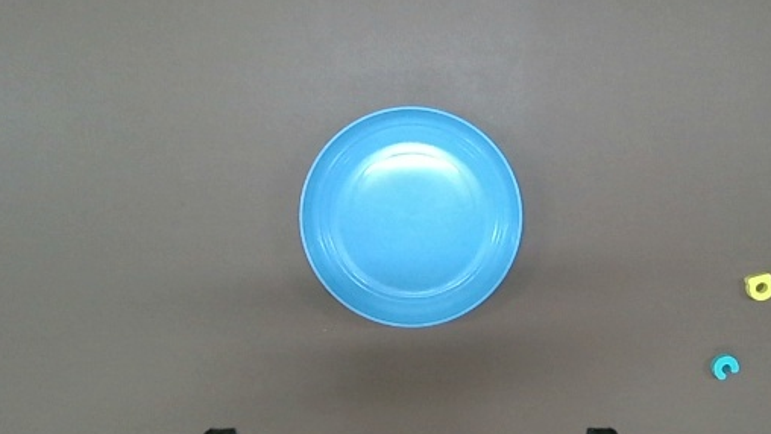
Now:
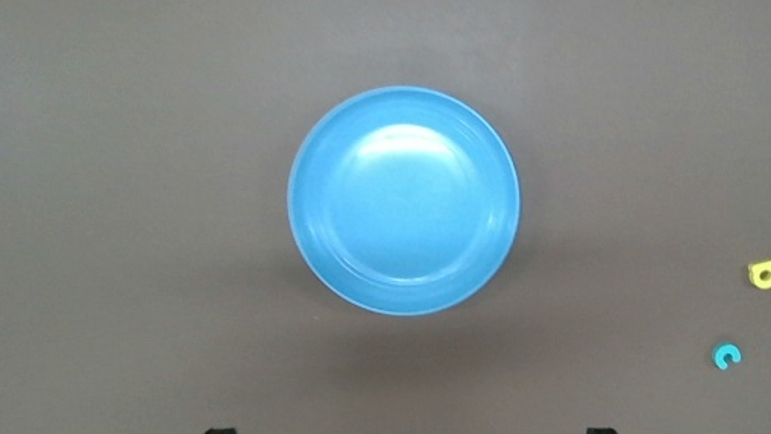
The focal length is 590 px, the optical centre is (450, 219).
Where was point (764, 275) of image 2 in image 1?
[760, 287]
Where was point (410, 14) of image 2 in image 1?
[417, 37]
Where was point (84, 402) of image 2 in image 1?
[98, 413]
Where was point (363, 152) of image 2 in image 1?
[371, 169]
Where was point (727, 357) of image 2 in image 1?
[726, 368]
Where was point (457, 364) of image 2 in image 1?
[462, 375]
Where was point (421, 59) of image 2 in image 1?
[427, 80]
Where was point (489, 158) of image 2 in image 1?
[493, 175]
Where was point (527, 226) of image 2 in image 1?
[529, 241]
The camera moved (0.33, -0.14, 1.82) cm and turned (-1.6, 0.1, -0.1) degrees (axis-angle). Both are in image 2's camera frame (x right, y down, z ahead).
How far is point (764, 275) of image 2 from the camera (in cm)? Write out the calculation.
Same point in image 1: (760, 287)
Lens distortion: small
Without the rotation = (760, 287) rotated by (1.6, -0.1, 0.1) degrees = (758, 271)
Parallax in x = 758 - 764 = -6 px, too small to triangulate
Depth ~ 55.2 cm
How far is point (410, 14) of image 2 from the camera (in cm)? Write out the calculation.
Same point in image 1: (417, 37)
Lens distortion: small
Without the rotation = (417, 37) rotated by (1.6, -0.1, 0.1) degrees = (416, 19)
Parallax in x = 416 - 410 = 6 px, too small to triangulate
Depth ~ 50.8 cm
